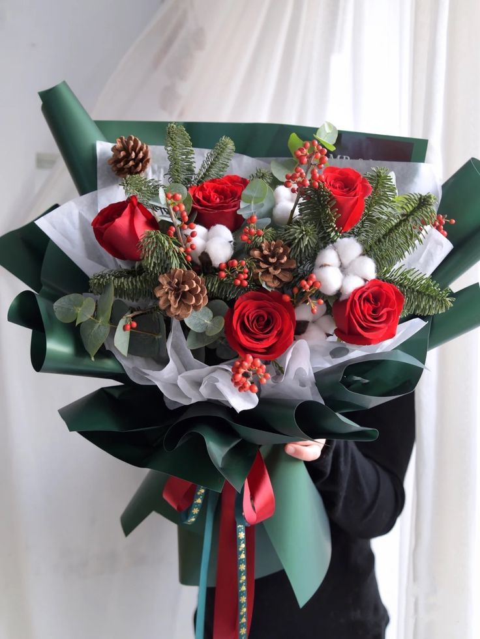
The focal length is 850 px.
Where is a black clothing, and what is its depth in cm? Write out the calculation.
Location: (353, 526)
Endpoints: (299, 638), (406, 395)
Size in pixels = √((406 − 299)² + (638 − 395)²) = 266 px
Real size ≈ 33.6 cm
Distance = focal length × real size ÷ size in pixels = 850 × 33.6 ÷ 266 = 107.4 cm
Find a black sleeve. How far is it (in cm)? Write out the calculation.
Location: (368, 471)
Endpoints: (344, 529), (404, 395)
Size in pixels = √((404 − 344)² + (529 − 395)²) = 147 px
Real size ≈ 18.3 cm
Distance = focal length × real size ÷ size in pixels = 850 × 18.3 ÷ 147 = 105.8 cm
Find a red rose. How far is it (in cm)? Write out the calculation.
Location: (260, 325)
Endpoints: (225, 334), (294, 315)
Size in pixels = √((294 − 225)² + (334 − 315)²) = 72 px
Real size ≈ 6.7 cm
Distance = focal length × real size ÷ size in pixels = 850 × 6.7 ÷ 72 = 79.1 cm
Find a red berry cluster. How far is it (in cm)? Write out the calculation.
Location: (184, 224)
Endpoints: (173, 193), (191, 260)
Size in pixels = √((191 − 173)² + (260 − 193)²) = 69 px
Real size ≈ 6.5 cm
Distance = focal length × real size ÷ size in pixels = 850 × 6.5 ÷ 69 = 80.1 cm
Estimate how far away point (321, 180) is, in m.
0.805
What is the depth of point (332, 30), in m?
1.108
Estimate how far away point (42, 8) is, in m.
1.333
